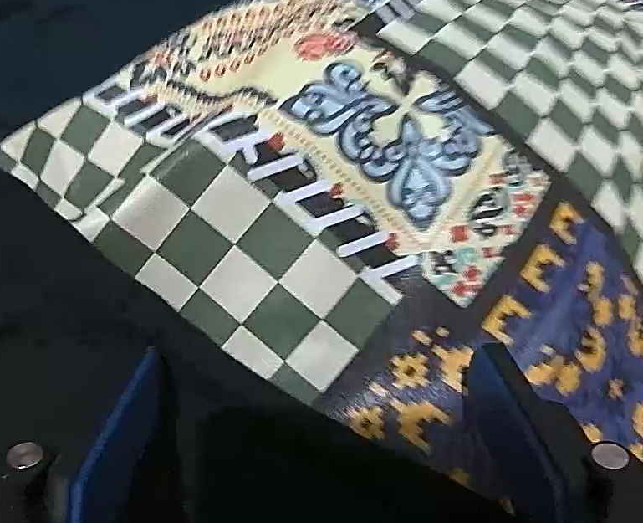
[request] Estimate depth: point x=356, y=187. Give it in centimeters.
[reply] 13.8 cm
[request] Need depth of point x=548, y=251 from the camera. Give it in centimeters.
[reply] 14.1 cm
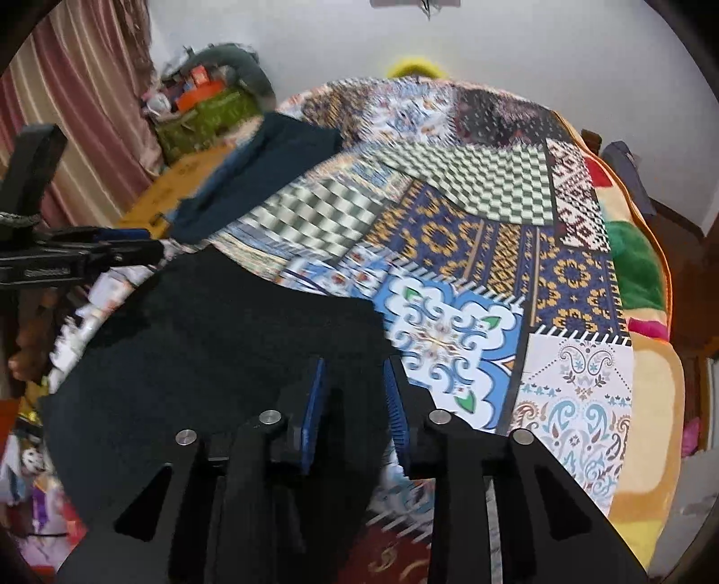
[request] Estimate depth: point x=266, y=255. Give it in centimeters.
[reply] 26.7 cm
[request] Need depth of point x=364, y=98 from the camera. Give it in centimeters.
[reply] 54.3 cm
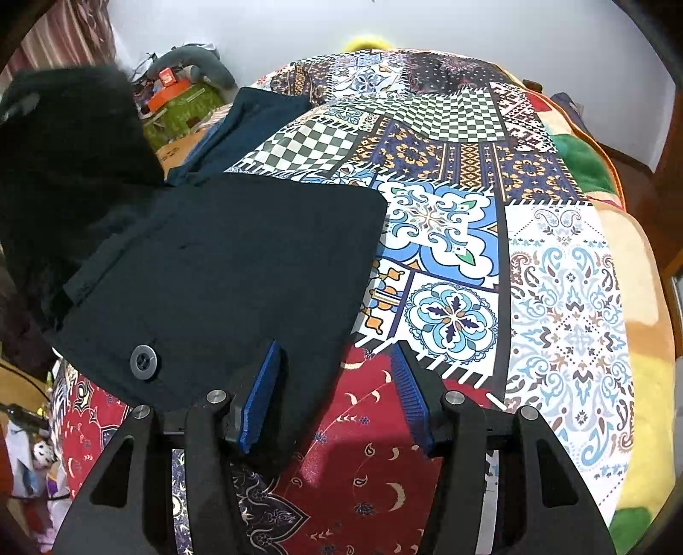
[request] Estimate depth: point x=112, y=264. Give it in centimeters.
[reply] 16.1 cm
[request] Need depth of point x=152, y=141 from the camera. Give it in centimeters.
[reply] 123.5 cm
